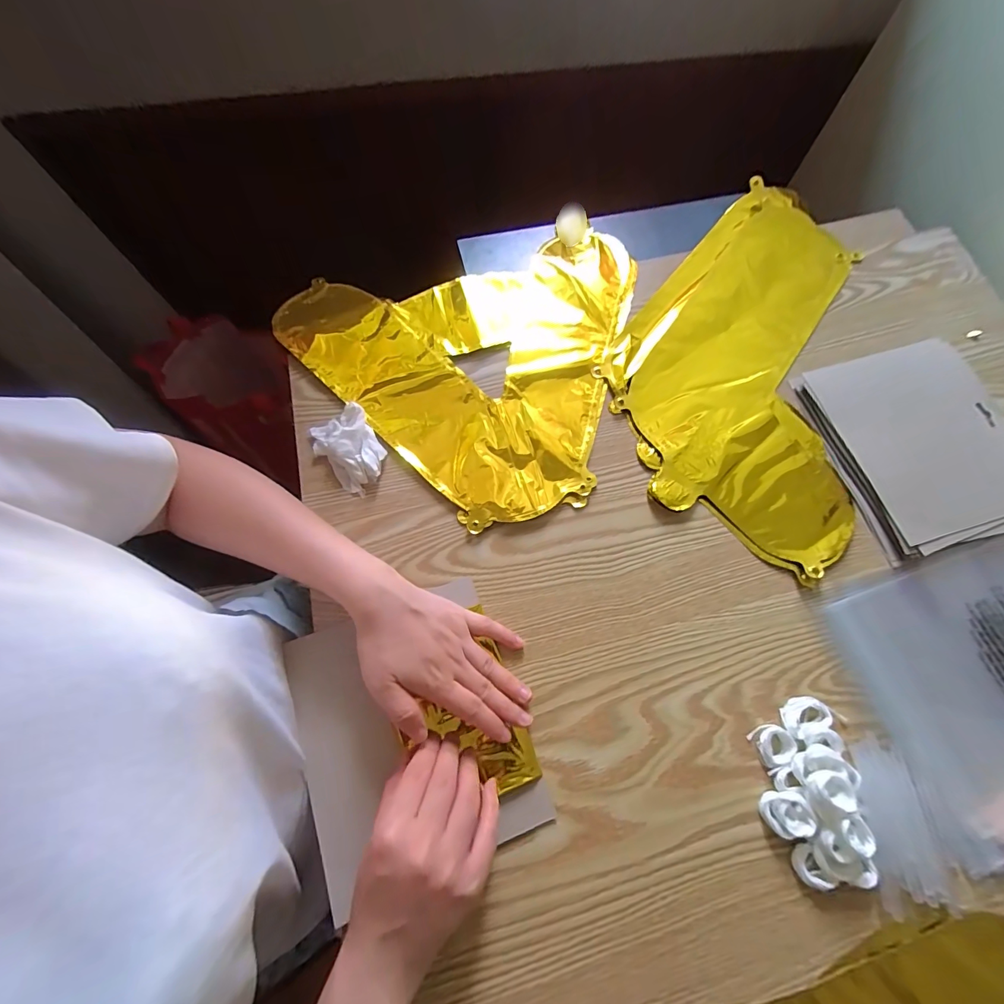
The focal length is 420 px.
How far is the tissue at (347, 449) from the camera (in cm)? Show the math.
Endpoints: (330, 419), (374, 483)
Real size ~ 7.4 cm
Apparent size = sqrt((374 - 330)**2 + (483 - 419)**2) = 78 px
Distance = focal length * real size / apparent size = 420 * 7.4 / 78 = 39.8 cm
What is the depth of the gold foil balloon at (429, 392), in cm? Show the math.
Endpoints: (283, 348), (625, 249)
Real size ~ 38.7 cm
Apparent size = sqrt((625 - 283)**2 + (348 - 249)**2) = 356 px
Distance = focal length * real size / apparent size = 420 * 38.7 / 356 = 45.7 cm
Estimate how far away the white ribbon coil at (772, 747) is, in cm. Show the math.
Endpoints: (762, 725), (785, 765)
Real size ~ 3.6 cm
Apparent size = sqrt((785 - 762)**2 + (765 - 725)**2) = 46 px
Distance = focal length * real size / apparent size = 420 * 3.6 / 46 = 32.9 cm
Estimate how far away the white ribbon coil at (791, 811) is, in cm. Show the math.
Endpoints: (760, 813), (814, 813)
Real size ~ 4.0 cm
Apparent size = 814 - 760 = 54 px
Distance = focal length * real size / apparent size = 420 * 4.0 / 54 = 31.1 cm
